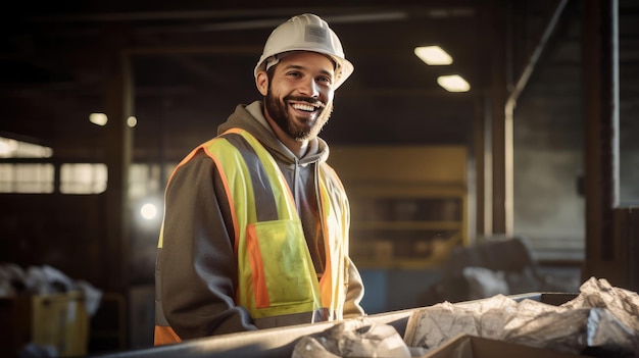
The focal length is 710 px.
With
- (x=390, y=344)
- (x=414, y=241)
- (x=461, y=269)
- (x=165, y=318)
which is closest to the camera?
(x=390, y=344)

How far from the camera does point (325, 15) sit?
372 inches

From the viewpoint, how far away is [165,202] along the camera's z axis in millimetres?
2295

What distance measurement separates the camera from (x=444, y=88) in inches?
486

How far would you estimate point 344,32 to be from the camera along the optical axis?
408 inches

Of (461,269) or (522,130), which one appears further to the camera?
(522,130)

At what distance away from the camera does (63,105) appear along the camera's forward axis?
15703 millimetres

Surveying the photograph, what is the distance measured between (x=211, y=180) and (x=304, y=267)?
1.38 feet

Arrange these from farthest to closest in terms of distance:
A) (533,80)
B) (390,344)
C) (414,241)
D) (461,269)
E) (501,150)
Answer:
(414,241) > (533,80) > (501,150) > (461,269) > (390,344)

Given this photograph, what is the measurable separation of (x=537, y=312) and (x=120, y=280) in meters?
8.47

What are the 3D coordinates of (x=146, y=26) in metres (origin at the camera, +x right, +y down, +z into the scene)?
(-2.47, -2.18, 10.15)

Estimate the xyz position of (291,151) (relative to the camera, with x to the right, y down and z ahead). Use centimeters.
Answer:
(-11, -10, 268)

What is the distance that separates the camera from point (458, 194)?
51.1ft

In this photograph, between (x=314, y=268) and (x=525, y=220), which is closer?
(x=314, y=268)

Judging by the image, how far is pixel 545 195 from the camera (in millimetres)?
17141

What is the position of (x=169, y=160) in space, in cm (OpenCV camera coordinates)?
(-368, -45, 1752)

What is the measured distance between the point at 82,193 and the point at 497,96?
443 inches

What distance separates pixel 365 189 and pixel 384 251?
4.77 feet

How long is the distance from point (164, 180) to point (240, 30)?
7.09 m

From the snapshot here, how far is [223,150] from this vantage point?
2326 millimetres

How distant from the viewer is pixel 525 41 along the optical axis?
8781mm

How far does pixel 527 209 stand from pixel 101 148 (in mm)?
10395

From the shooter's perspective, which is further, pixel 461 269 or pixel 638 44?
pixel 638 44
